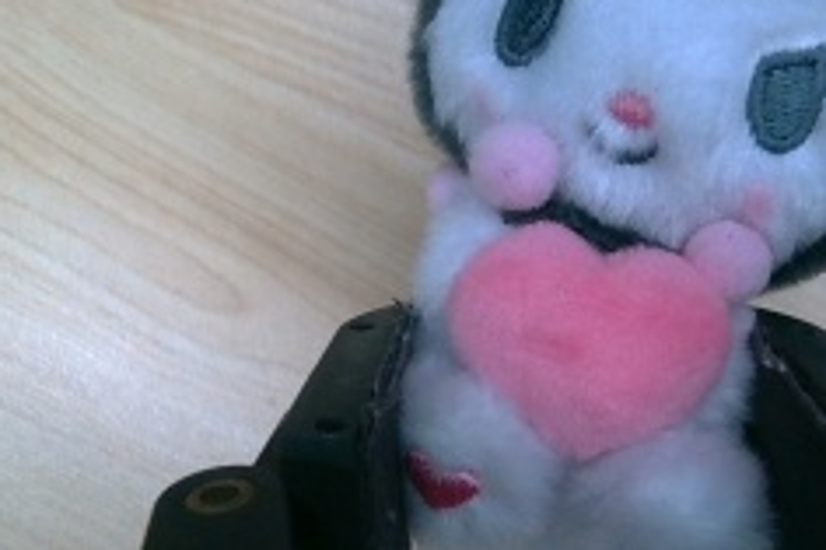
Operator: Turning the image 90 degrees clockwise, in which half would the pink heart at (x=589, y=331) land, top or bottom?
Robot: Bottom.
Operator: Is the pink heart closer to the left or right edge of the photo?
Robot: Right.
